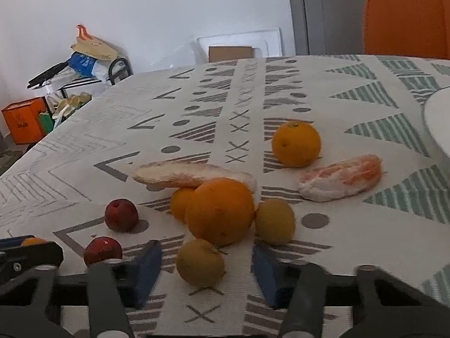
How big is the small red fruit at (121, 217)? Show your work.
True span ~ 2.4 cm
Opposite edges: (121, 198), (121, 232)
Span in pixels = 232 - 198 = 34 px
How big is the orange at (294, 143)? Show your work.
True span ~ 3.9 cm
Opposite edges: (272, 141), (321, 147)
Span in pixels = sqrt((321 - 272)**2 + (147 - 141)**2) = 49 px
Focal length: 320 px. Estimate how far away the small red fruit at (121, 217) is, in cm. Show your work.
Distance = focal length * true span / span in pixels = 320 * 2.4 / 34 = 22.6 cm
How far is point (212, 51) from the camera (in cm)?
163.8
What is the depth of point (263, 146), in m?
0.277
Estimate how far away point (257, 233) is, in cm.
18.6
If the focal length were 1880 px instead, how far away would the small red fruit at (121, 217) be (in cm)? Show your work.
Distance = focal length * true span / span in pixels = 1880 * 2.4 / 34 = 132.7 cm
